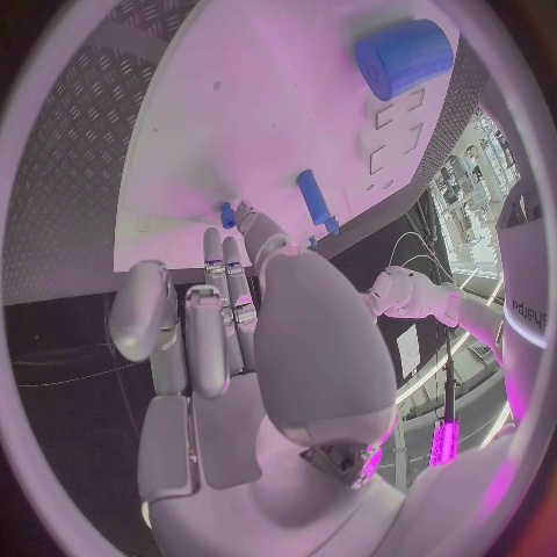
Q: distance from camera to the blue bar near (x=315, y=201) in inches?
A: 4.7
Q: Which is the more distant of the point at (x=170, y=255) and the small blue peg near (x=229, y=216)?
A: point at (x=170, y=255)
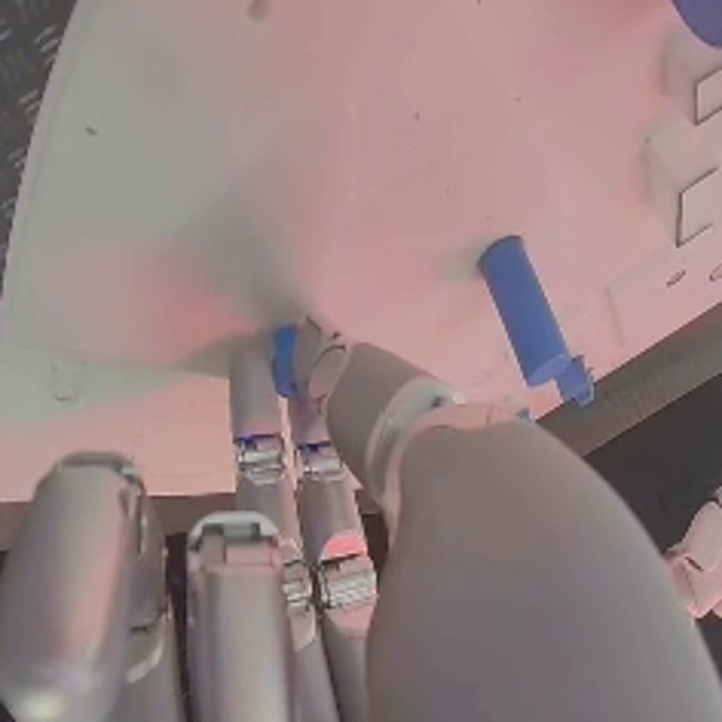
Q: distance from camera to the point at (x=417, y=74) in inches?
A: 3.6
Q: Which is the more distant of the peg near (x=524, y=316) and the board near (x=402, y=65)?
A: peg
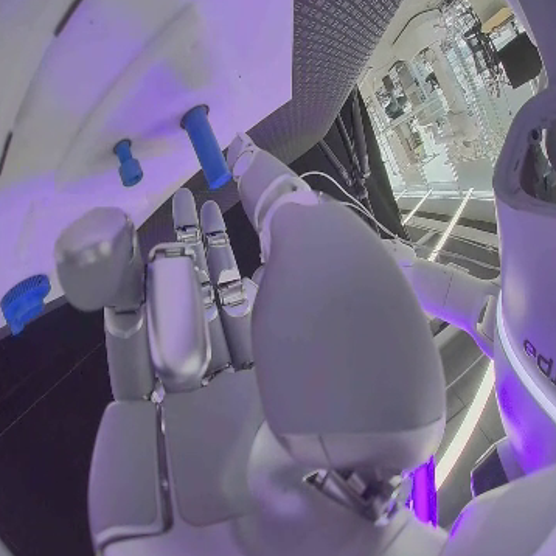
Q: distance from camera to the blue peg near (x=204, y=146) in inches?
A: 4.5
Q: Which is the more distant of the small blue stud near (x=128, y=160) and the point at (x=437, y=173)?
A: point at (x=437, y=173)
